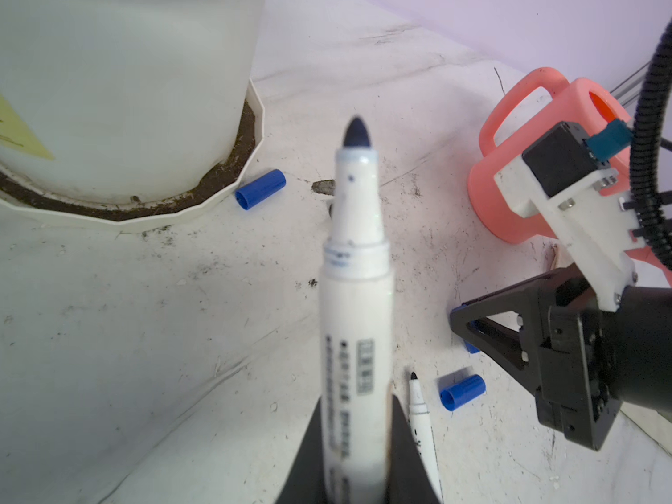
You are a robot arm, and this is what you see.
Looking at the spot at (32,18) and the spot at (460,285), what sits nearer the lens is the spot at (32,18).
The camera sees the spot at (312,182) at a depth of 23.8 centimeters.
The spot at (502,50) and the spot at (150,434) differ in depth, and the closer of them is the spot at (150,434).
